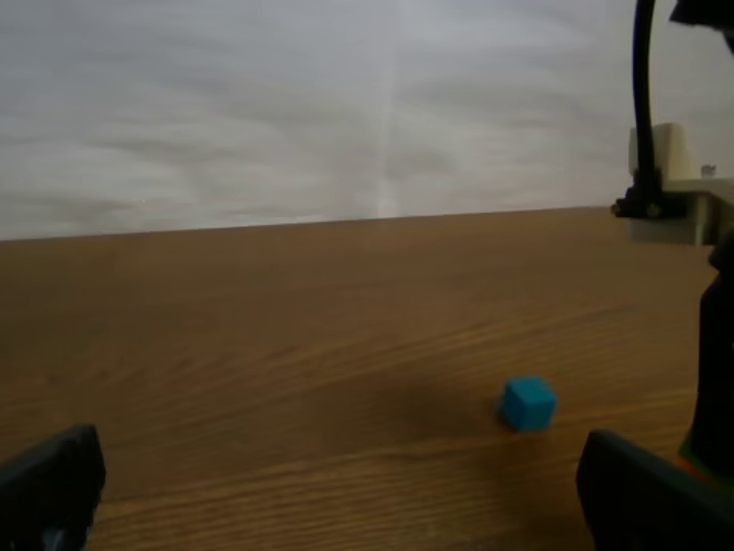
If you want to line up with the blue cube, is it a left or a right move?
Right

Is the gripper going to be short of the blue cube even after moving 10 centimetres in the direction it points?
Yep

